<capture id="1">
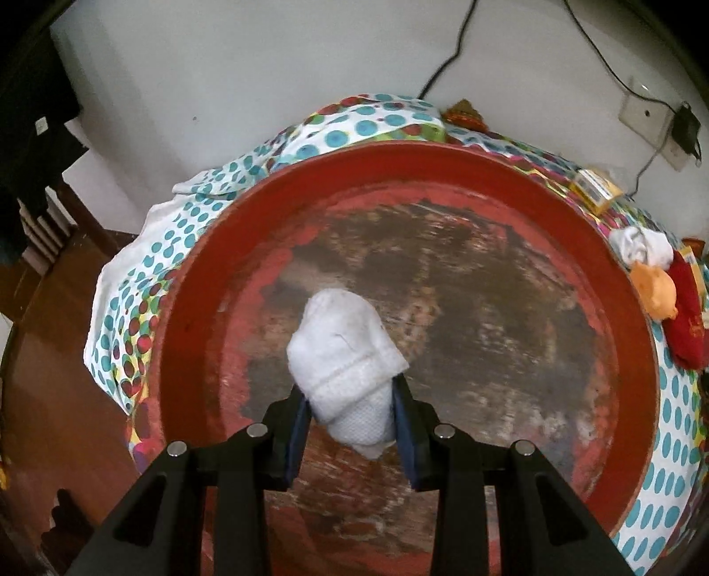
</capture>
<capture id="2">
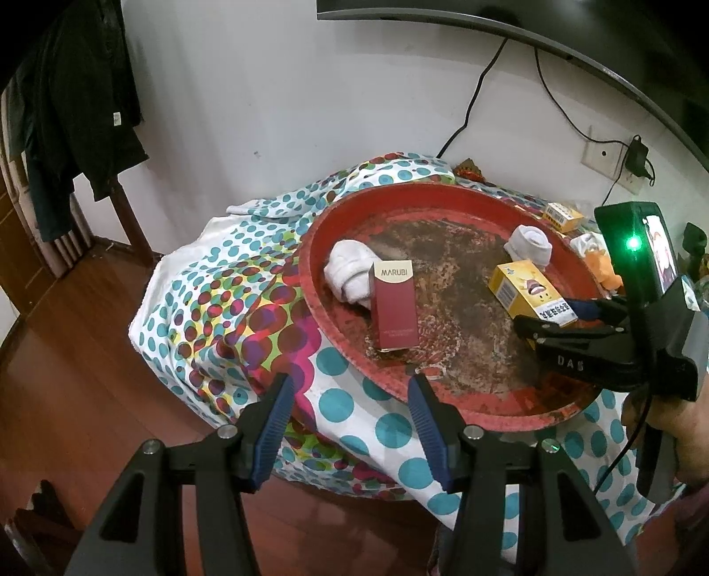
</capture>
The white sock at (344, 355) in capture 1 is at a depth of 9.6 centimetres.
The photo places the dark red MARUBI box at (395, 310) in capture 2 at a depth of 18.1 centimetres.
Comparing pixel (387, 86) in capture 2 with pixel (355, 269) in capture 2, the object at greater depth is pixel (387, 86) in capture 2.
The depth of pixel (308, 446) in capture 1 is 12.4 centimetres.
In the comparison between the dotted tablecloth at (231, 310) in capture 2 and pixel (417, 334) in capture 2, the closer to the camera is pixel (417, 334) in capture 2.
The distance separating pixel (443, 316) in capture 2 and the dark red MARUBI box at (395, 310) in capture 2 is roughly 6.9 centimetres.
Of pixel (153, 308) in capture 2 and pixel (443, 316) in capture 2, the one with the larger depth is pixel (153, 308) in capture 2.
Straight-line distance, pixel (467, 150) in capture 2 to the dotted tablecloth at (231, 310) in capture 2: 50.4 centimetres.
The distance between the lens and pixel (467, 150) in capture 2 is 42.8 centimetres.
